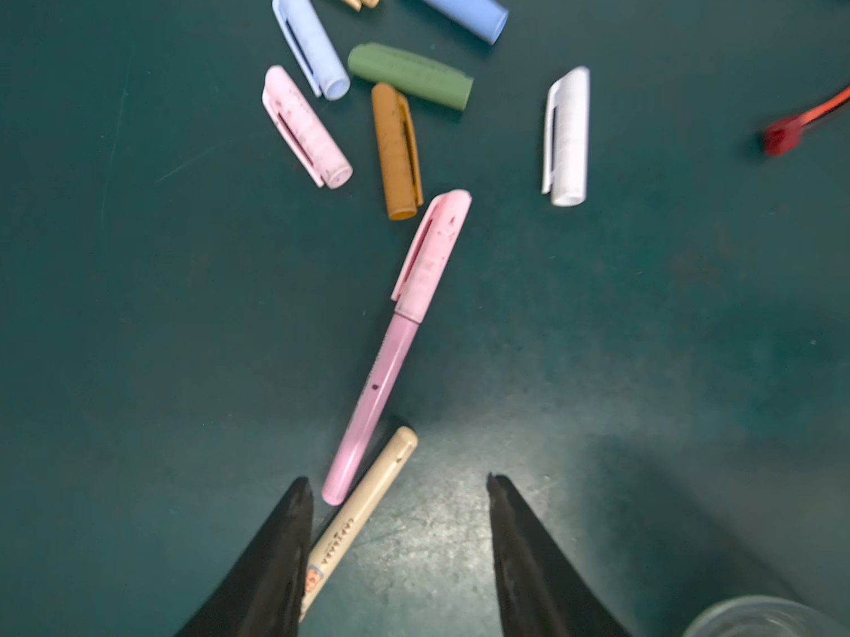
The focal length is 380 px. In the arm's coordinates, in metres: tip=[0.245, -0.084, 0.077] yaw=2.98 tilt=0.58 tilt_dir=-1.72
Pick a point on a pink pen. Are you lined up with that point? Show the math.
Pink pen: at (378, 384)
Spot straight below the gripper: (396, 434)
Gap right in the picture ≈ -0.007 m
Gap up in the picture ≈ 0.020 m
Picture right, in the arm's axes = (cos(yaw), sin(yaw)) = (cos(2.98), sin(2.98)) = (-0.987, 0.161)
Picture up, in the arm's axes = (-sin(yaw), cos(yaw)) = (-0.161, -0.987)
Move = gap right * picture right + gap up * picture up = -0.007 * (-0.987, 0.161) + 0.020 * (-0.161, -0.987) = (0.004, -0.021) m
New position = tip + move = (0.245, -0.084) + (0.004, -0.021) = (0.249, -0.105) m
Length of the move = sqrt(0.004^2 + (-0.021)^2) = 0.021 m
Lined up (within 0.02 m)? 0.021 >= 0.02, so no
